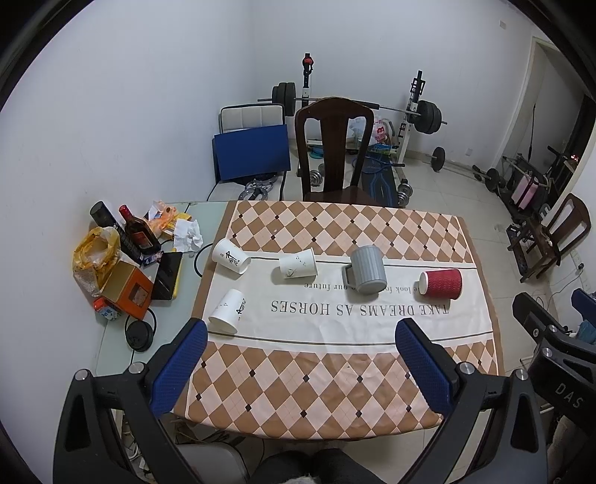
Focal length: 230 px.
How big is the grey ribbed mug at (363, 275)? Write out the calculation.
True span ≈ 11.8 cm
Edges: (359, 247), (367, 293)
Span in pixels = √((367 − 359)² + (293 − 247)²) = 47 px
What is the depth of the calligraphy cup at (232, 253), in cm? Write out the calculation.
True span ≈ 6.2 cm
Edges: (226, 267), (236, 246)
Span in pixels = √((236 − 226)² + (267 − 246)²) = 23 px
Depth = focal length × true span / span in pixels = 230 × 6.2 / 23 = 62.0 cm
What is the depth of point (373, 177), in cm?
176.6
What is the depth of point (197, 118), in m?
0.94
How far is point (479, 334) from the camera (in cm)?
47.8
